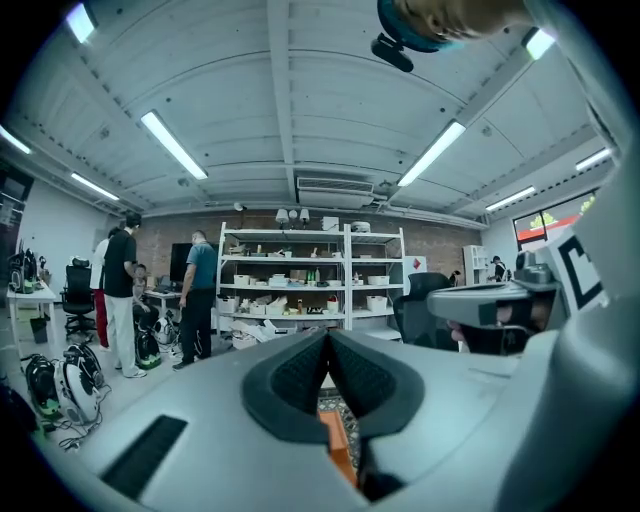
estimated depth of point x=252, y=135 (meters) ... 1.51
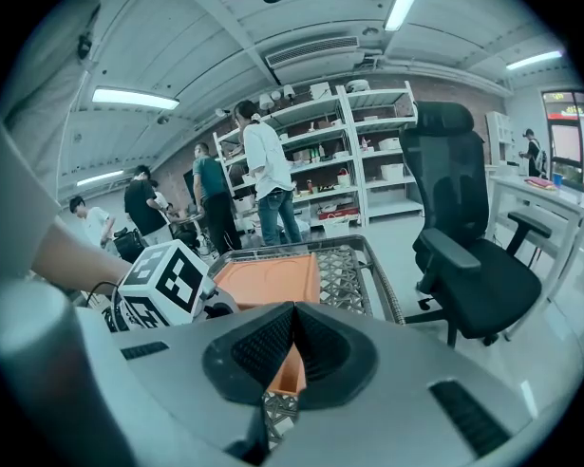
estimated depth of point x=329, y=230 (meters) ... 1.88
